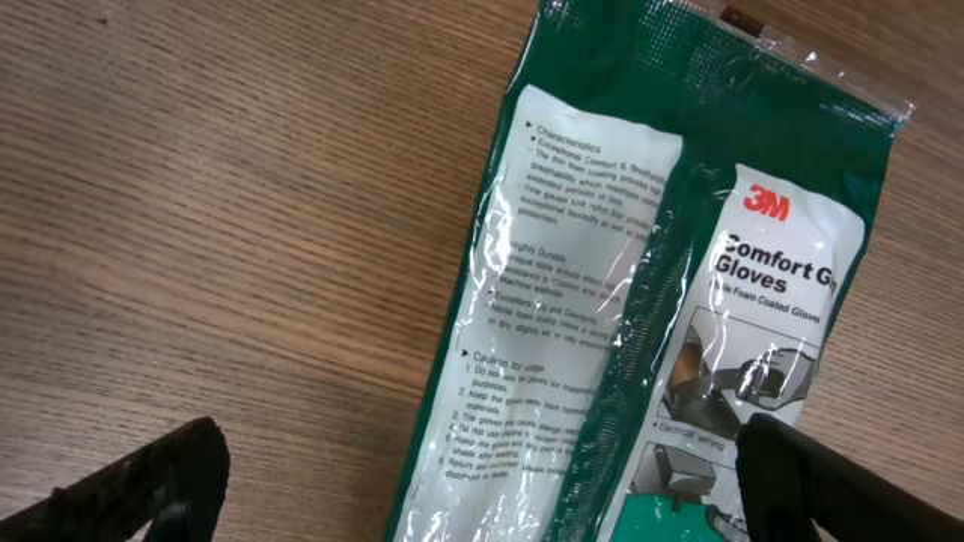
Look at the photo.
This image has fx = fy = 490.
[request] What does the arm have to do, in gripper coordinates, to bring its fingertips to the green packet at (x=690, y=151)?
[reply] right: 6.5 cm, up: 3.9 cm and forward: 8.2 cm
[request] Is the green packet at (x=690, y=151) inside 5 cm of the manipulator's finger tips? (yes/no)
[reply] no
